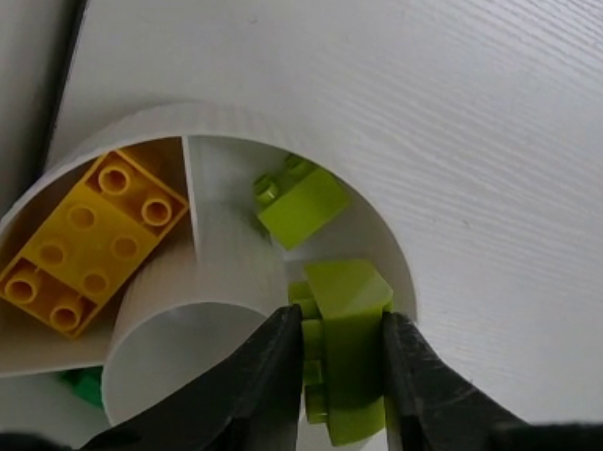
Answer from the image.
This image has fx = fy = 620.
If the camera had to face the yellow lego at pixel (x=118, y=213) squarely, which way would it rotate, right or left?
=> Left
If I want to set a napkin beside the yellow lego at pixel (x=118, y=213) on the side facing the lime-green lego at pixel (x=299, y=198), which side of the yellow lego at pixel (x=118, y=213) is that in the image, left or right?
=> Right
